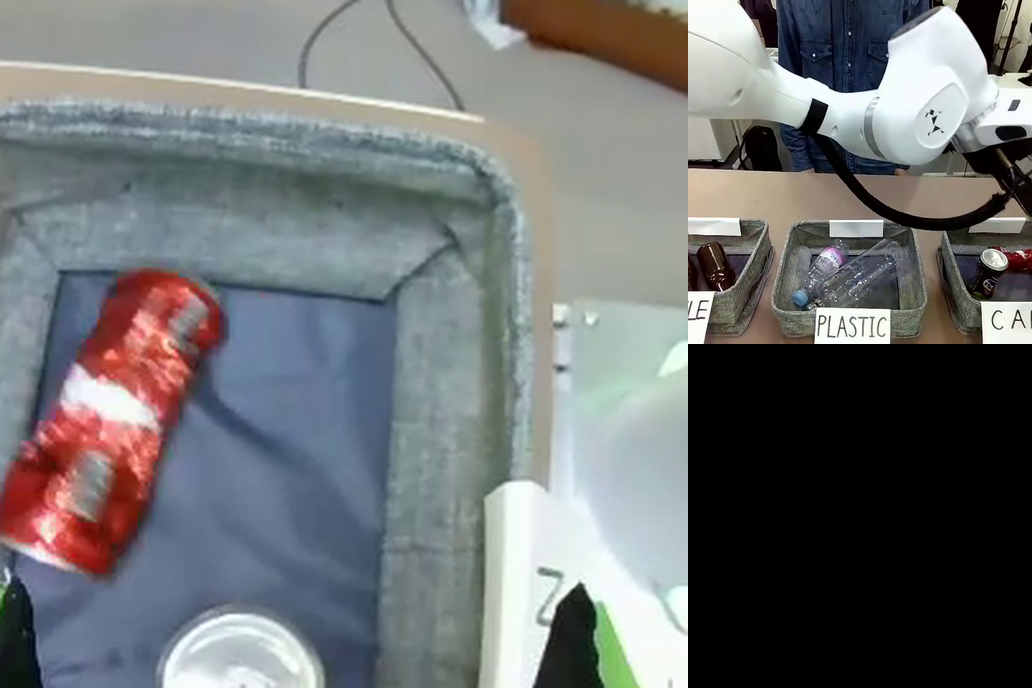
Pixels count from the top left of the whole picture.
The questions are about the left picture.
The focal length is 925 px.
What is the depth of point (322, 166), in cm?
36.5
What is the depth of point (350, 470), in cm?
40.3
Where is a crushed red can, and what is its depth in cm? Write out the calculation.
Position in the image: (105, 419)
Edge pixels: (60, 395), (164, 442)
Apparent size = √((164 − 60)² + (442 − 395)²) = 114 px
Actual size ≈ 4.8 cm
Distance from the camera = focal length × actual size ÷ apparent size = 925 × 4.8 ÷ 114 = 38.9 cm
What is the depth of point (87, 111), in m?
0.350
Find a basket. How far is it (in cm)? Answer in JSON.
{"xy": [449, 408], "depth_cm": 38.9}
